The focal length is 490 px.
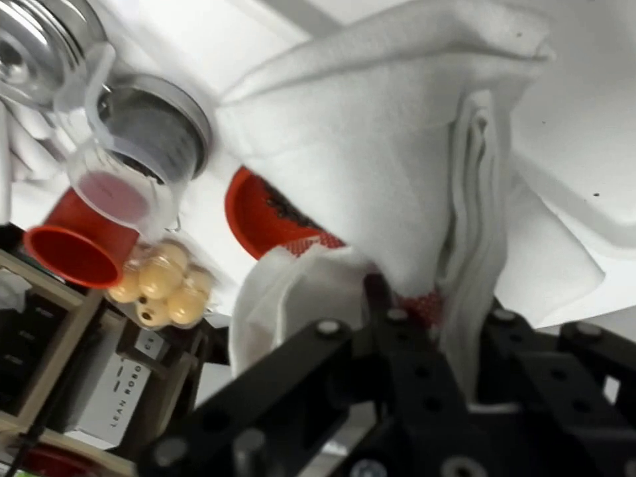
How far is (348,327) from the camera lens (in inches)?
4.79

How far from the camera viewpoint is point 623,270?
0.426 meters

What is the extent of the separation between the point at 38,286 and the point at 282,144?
1.593 metres

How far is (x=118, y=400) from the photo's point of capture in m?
1.406

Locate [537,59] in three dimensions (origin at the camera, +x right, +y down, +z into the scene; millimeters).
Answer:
(65, -53, 142)

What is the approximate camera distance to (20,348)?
4.882 ft

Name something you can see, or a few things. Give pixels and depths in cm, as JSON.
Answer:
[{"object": "soft white cloth towel", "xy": [396, 159], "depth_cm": 14.2}]

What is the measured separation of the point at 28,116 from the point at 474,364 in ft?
1.440

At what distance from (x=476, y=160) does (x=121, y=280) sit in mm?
461

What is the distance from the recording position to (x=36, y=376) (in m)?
1.424

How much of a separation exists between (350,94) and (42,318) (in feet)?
5.544

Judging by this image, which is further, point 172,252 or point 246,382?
point 172,252

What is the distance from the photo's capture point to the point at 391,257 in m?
0.144

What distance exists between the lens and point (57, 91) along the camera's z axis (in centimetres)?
35.3

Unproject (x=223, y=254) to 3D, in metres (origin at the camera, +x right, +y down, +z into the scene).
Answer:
(-0.107, 0.018, 0.555)

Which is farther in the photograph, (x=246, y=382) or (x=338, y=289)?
(x=338, y=289)

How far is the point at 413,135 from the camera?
0.141m

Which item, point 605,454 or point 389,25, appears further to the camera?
point 389,25
